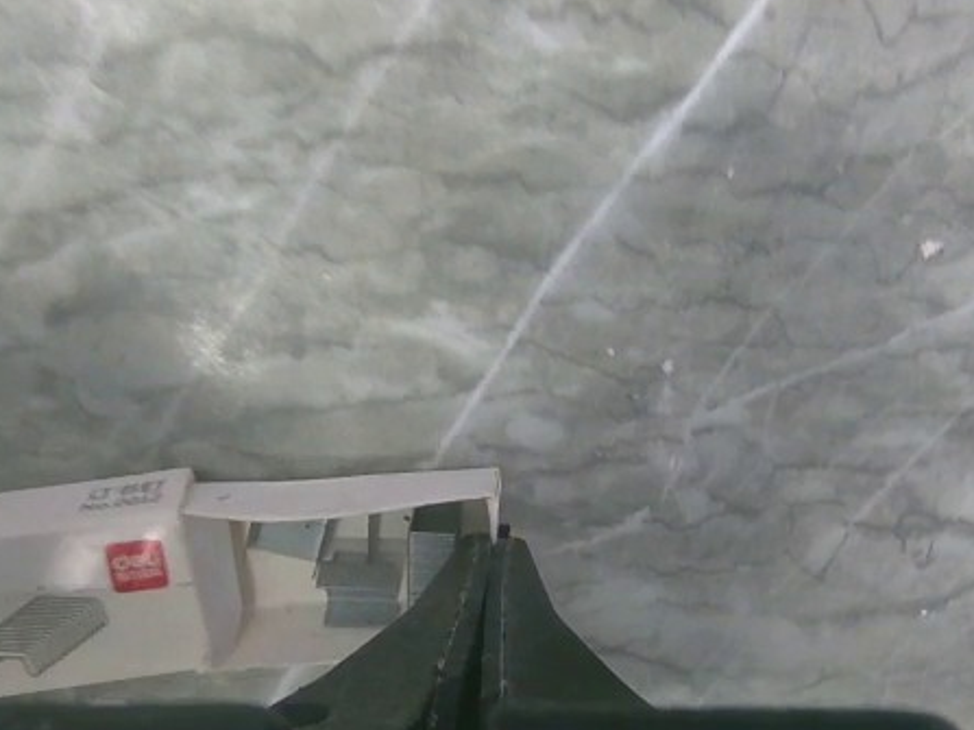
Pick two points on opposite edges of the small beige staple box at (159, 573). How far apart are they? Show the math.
Physical size ≈ 3.3 cm
Edges: (149, 474), (170, 671)
Size in pixels = √((170 − 149)² + (671 − 474)²) = 198 px
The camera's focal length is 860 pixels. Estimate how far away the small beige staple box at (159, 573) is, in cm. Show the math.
Distance = focal length × physical size / size in pixels = 860 × 3.3 / 198 = 14.3 cm
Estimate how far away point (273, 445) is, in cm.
14.6
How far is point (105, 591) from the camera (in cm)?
13.4
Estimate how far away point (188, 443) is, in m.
0.145
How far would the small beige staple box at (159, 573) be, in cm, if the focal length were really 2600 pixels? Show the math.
Distance = focal length × physical size / size in pixels = 2600 × 3.3 / 198 = 43.3 cm
